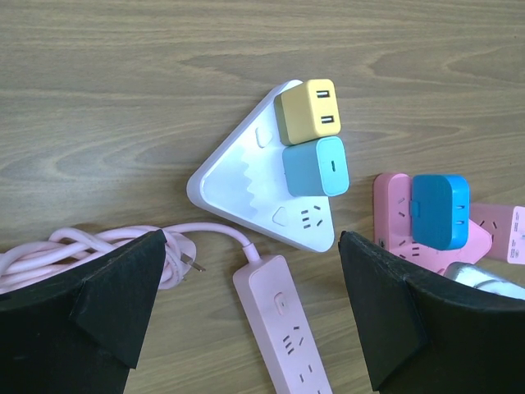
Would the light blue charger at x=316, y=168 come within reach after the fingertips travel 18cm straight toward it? yes
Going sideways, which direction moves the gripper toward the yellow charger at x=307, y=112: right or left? right
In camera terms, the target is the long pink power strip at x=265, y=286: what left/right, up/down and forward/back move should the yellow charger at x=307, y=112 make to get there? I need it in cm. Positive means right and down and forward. [-2.9, 13.2, 3.9]
